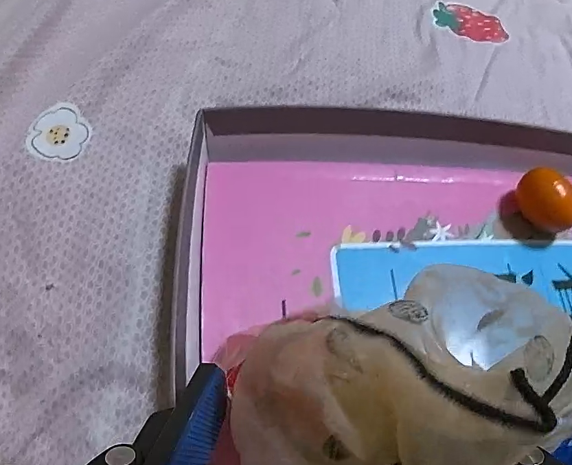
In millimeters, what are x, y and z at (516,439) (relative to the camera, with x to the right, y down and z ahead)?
(42, 38, 63)

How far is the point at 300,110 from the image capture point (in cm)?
19.5

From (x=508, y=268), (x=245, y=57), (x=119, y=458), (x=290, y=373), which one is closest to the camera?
(x=119, y=458)

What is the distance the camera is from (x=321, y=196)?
202 mm

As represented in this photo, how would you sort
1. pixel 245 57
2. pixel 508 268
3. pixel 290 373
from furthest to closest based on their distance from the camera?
1. pixel 245 57
2. pixel 508 268
3. pixel 290 373

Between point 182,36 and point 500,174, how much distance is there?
21.4 centimetres

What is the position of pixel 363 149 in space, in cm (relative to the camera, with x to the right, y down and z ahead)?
(3.9, -4.3, 21.1)

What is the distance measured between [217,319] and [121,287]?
4.4 cm

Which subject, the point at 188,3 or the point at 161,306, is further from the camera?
the point at 188,3

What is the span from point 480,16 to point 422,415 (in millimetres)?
359

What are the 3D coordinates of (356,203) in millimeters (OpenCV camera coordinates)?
(33, -14, 202)

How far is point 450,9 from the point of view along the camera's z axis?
30.6 centimetres

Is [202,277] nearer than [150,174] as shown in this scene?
Yes

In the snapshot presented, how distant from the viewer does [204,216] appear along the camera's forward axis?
19.1cm

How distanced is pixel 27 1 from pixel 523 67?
1.316 ft

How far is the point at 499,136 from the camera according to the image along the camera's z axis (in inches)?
8.29

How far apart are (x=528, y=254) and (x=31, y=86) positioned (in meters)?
0.296

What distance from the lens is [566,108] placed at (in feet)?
0.887

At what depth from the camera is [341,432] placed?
84mm

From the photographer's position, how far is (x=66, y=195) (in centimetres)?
18.5

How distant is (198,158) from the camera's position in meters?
0.186

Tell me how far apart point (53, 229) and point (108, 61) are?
0.375 feet

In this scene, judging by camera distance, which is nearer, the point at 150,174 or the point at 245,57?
the point at 150,174
